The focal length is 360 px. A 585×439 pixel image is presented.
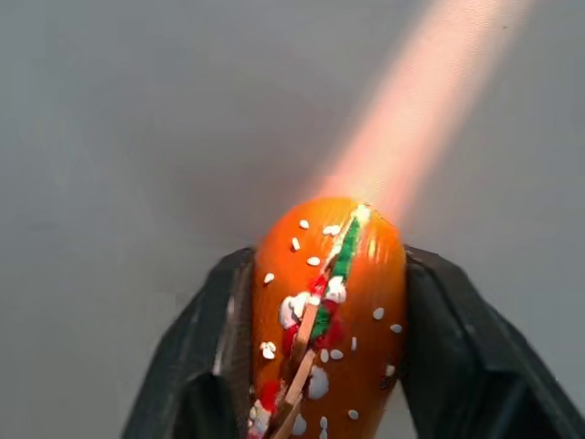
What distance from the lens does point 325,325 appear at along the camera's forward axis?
2.87 inches

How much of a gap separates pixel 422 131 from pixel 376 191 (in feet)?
0.076

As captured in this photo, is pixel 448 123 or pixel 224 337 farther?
pixel 448 123

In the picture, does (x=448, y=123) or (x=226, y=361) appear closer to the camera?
(x=226, y=361)

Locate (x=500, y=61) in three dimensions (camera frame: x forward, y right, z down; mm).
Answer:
(108, 64, -48)

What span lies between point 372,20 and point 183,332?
0.362 ft

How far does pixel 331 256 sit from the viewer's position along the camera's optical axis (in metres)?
0.077

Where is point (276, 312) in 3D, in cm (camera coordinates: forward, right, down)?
(7.7, -0.2, 1.9)

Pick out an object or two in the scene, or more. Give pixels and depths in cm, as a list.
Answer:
- snack (329, 311): 7.3 cm

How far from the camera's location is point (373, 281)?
76 millimetres

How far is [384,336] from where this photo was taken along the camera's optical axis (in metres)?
0.075

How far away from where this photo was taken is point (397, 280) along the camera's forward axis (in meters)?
0.078

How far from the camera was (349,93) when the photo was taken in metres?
0.114

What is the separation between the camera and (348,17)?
0.388 ft

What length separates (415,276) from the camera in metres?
0.075
